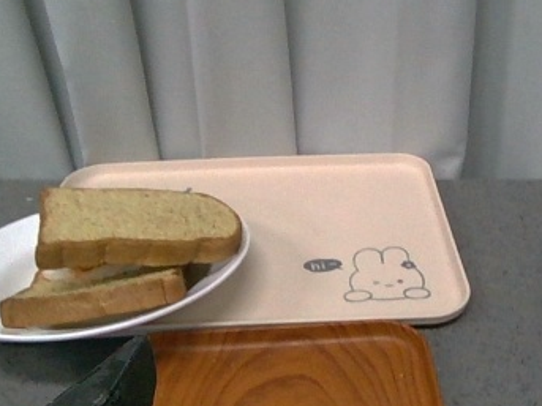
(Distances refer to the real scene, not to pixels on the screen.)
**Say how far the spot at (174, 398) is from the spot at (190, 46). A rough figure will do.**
Just about 34cm.

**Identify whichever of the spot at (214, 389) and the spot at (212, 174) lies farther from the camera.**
Looks like the spot at (212, 174).

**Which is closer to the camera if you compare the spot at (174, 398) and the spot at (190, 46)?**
Going with the spot at (174, 398).

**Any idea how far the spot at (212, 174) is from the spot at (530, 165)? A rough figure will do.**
roughly 34cm

